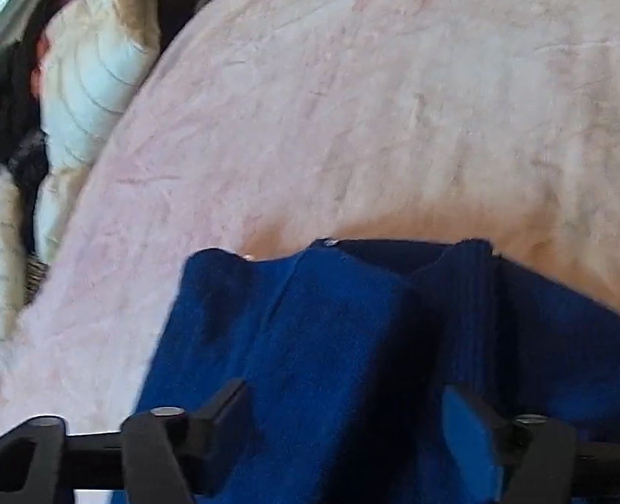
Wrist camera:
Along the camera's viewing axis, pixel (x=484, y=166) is 0.233 m out.
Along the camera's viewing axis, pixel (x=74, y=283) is 0.612 m out.
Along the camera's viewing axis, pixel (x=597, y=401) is 0.144 m out.
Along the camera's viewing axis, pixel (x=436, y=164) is 0.257 m out.
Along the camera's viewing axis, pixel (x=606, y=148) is 0.186 m out.
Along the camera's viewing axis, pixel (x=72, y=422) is 0.463 m out.
